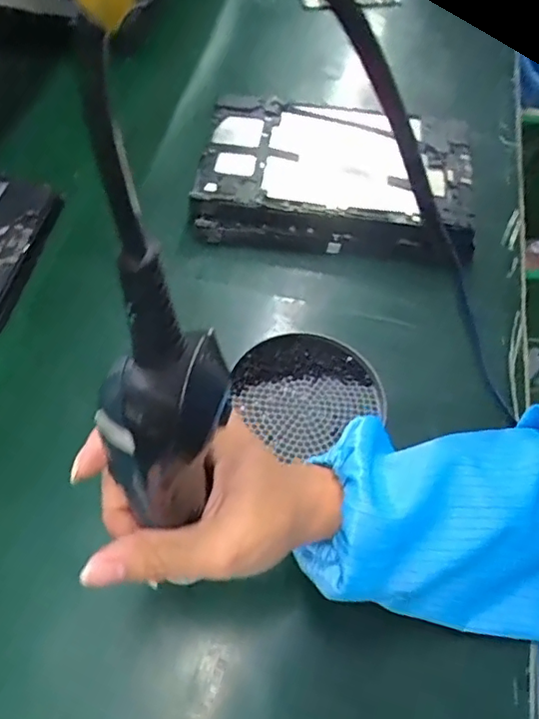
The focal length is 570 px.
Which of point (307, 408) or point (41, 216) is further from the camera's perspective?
point (41, 216)

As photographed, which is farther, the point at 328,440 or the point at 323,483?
the point at 328,440

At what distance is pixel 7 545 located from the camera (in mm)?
418

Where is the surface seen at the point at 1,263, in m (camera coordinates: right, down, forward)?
(-0.209, -0.075, 0.443)

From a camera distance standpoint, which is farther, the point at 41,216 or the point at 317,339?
the point at 41,216

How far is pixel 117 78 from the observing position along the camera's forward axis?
0.731 metres

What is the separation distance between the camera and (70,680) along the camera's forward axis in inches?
16.25

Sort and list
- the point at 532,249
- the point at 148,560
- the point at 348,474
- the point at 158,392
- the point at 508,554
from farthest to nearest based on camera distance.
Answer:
1. the point at 532,249
2. the point at 508,554
3. the point at 348,474
4. the point at 148,560
5. the point at 158,392

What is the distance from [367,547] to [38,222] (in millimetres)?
368

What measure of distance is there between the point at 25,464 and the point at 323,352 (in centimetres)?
24.0

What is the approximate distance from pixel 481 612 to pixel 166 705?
0.244m

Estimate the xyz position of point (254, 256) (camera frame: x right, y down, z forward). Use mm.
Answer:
(-13, -86, 475)

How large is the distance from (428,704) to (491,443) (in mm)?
163

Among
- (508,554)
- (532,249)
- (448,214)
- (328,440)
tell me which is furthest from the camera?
(532,249)

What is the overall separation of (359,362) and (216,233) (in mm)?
165

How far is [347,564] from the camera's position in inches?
10.65

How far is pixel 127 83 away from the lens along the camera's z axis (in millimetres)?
720

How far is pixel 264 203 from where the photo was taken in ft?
1.528

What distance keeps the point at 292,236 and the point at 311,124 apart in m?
0.111

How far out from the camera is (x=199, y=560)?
0.771 ft

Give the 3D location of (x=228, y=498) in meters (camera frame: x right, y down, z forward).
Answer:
(-0.018, 0.060, 0.246)

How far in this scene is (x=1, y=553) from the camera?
1.364ft

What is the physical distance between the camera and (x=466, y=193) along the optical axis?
481 mm
